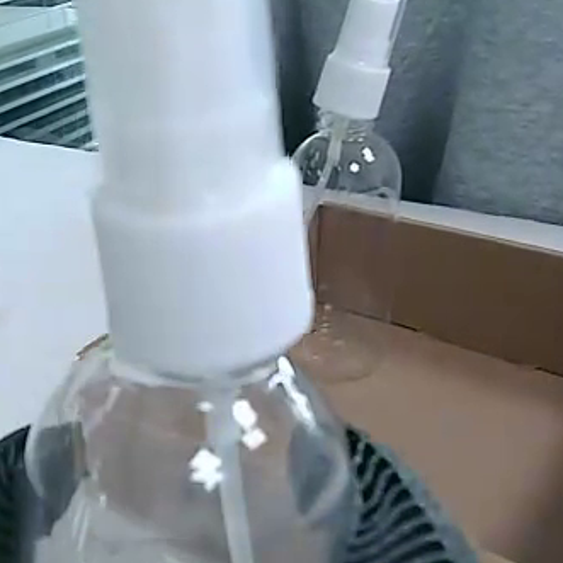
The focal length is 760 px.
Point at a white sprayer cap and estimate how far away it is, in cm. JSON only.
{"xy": [352, 84], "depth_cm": 26.8}
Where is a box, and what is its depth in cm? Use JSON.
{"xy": [529, 381], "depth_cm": 32.3}
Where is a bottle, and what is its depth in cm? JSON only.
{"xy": [189, 506], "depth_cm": 9.9}
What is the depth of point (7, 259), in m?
0.459
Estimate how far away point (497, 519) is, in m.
0.269
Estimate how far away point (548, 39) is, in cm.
40.9
